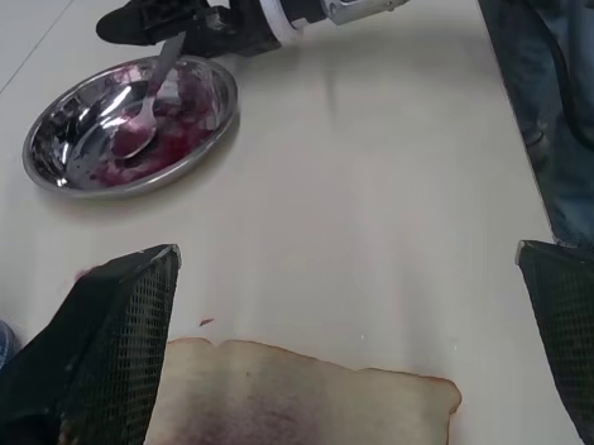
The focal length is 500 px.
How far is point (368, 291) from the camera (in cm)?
22.8
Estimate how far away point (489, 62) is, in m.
0.325
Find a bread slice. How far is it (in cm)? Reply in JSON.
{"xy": [263, 430], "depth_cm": 18.3}
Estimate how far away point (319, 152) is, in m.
0.294
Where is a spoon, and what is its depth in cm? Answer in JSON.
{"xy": [134, 135], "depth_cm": 32.9}
